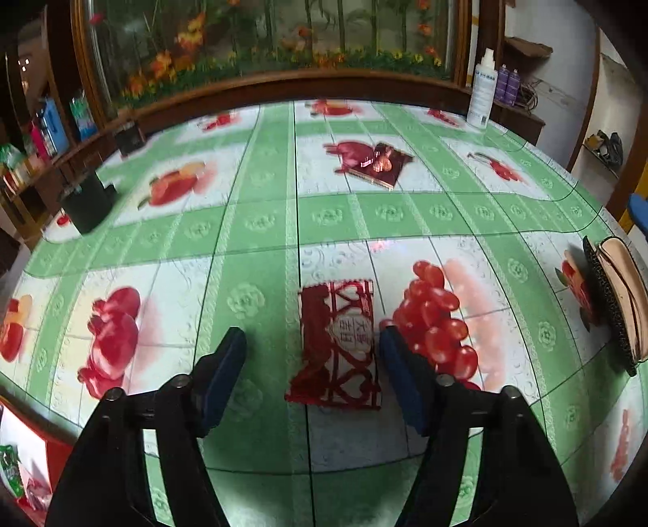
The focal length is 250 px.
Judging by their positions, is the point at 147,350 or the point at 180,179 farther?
the point at 180,179

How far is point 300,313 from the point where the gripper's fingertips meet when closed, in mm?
11

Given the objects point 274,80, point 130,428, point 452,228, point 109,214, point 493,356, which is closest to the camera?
point 130,428

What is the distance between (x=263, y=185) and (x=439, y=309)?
7.00 inches

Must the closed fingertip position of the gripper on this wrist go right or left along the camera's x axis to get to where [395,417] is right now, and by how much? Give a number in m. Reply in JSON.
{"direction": "right", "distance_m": 0.040}

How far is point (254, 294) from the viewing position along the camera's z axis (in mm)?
147

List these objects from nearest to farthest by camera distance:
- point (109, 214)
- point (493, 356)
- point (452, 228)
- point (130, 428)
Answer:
point (130, 428) < point (493, 356) < point (452, 228) < point (109, 214)

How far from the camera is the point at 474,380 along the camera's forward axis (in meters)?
0.104

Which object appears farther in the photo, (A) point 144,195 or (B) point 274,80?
(B) point 274,80

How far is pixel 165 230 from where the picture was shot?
0.625 ft

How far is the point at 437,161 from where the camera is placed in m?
0.246

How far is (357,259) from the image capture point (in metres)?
0.160

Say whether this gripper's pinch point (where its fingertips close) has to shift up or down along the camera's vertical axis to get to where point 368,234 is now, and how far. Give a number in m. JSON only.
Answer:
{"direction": "up", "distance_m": 0.056}

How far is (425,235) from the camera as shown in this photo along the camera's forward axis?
0.562 ft

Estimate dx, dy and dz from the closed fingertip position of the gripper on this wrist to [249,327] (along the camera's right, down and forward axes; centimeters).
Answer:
(-3.4, 0.0, 0.3)

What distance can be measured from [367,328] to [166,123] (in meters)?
1.217

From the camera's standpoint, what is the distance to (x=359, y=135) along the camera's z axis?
0.288m

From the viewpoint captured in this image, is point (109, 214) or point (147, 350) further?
point (109, 214)

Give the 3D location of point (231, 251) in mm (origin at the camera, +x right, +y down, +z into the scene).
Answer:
(-57, -10, 169)

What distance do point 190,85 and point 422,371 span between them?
1.242m

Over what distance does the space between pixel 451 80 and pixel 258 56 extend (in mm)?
939

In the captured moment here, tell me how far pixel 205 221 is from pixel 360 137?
0.711ft

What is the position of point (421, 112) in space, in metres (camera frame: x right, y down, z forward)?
(0.206, -0.286, 0.370)

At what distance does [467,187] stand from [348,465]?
0.261 m

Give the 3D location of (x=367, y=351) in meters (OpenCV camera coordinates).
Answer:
(0.026, 0.040, 0.110)

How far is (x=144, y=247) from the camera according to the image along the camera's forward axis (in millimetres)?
179

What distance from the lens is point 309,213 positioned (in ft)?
0.628
